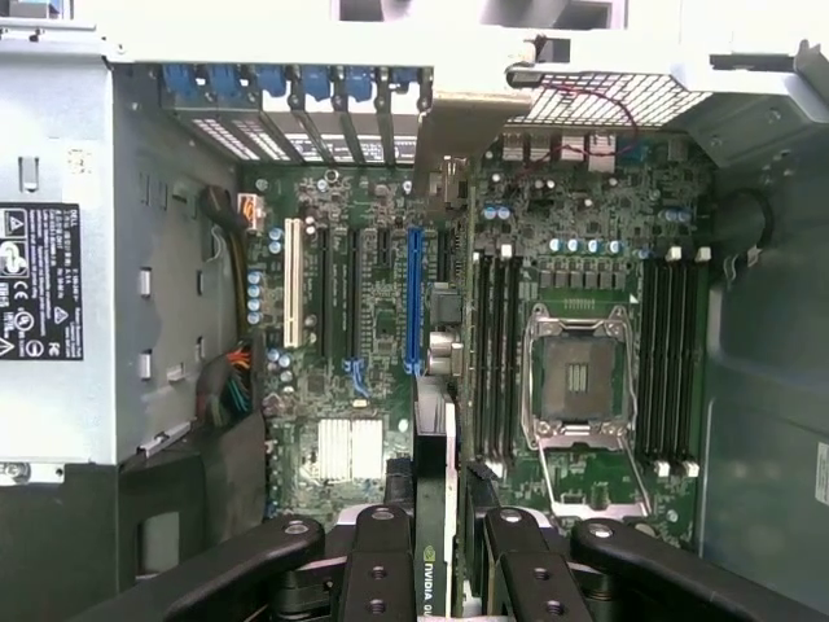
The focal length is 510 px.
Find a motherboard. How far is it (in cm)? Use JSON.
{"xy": [583, 277], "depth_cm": 35.2}
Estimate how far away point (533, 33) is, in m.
0.20
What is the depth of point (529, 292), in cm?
35.4
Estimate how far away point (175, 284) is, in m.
0.26
